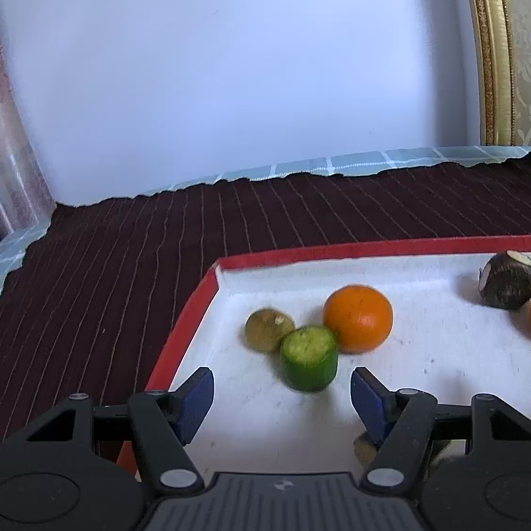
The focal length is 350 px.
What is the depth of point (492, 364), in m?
0.183
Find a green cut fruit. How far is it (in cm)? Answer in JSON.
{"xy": [309, 358], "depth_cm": 18.5}
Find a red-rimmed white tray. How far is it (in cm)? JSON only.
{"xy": [381, 249], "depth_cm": 24.6}
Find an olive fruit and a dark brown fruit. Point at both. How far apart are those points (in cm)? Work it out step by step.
Olive fruit: at (268, 330), depth ≈ 21.4 cm
Dark brown fruit: at (507, 281), depth ≈ 19.9 cm
Offset across the image ≈ 15.9 cm
Depth offset = 21.4 − 19.9 = 1.5 cm
Distance = √(offset across the image² + depth offset²) = √(15.9² + 1.5²) = 16.0 cm
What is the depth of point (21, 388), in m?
0.233
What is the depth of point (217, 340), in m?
0.242
